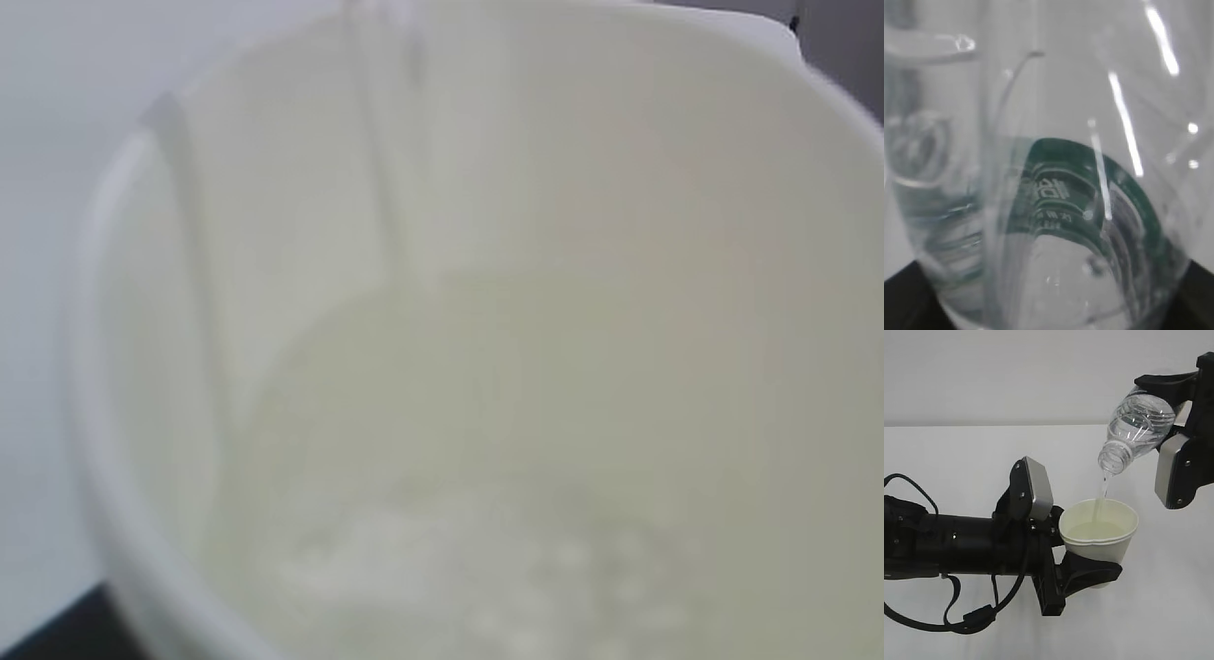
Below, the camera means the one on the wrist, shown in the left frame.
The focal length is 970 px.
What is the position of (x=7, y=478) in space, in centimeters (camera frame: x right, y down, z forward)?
(-11.9, 4.0, 27.3)

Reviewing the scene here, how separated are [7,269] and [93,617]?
11.43 inches

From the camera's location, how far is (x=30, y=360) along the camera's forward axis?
1.015 feet

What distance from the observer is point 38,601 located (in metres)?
0.244

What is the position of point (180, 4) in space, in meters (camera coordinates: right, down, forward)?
(-0.144, -0.180, 0.531)

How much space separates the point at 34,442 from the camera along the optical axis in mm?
283

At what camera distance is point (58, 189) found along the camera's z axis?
38.4cm

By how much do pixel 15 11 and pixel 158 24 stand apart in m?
0.079

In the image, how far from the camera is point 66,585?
0.812 ft

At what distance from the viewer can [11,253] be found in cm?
35.1

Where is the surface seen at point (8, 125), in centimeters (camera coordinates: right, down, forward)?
(-18.7, -8.9, 42.2)

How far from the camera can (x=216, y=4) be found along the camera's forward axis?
53.3cm

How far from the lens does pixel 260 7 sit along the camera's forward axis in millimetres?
535

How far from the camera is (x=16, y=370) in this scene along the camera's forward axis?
12.06 inches
